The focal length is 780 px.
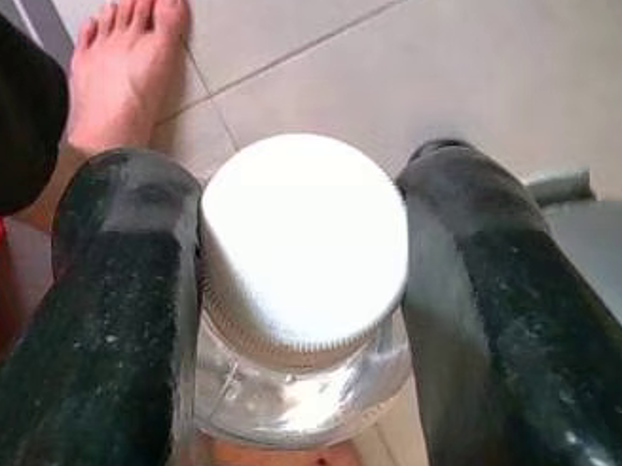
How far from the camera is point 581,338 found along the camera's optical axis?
6.4 cm

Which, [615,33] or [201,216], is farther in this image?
[615,33]

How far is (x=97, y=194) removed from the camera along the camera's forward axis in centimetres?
8.4

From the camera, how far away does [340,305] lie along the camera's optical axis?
9.0 cm

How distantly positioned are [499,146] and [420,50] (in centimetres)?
10.2

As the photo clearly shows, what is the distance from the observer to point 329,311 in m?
0.09

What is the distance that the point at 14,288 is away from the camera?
2.270 ft

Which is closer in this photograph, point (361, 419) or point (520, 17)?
point (361, 419)

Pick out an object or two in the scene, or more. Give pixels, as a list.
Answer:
- clear plastic bottle [302, 271]

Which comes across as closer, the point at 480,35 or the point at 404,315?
the point at 404,315

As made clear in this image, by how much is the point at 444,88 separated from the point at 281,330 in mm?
571

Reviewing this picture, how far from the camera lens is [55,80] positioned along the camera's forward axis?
1.427 ft

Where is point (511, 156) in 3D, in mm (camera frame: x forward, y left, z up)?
(645, -162, 64)

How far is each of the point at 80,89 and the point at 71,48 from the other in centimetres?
6.0

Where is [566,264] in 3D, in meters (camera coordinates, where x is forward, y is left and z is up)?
(0.074, -0.023, -0.003)

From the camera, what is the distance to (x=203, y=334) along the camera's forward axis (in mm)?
99

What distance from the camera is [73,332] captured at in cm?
6.2

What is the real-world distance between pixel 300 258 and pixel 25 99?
12.89 inches
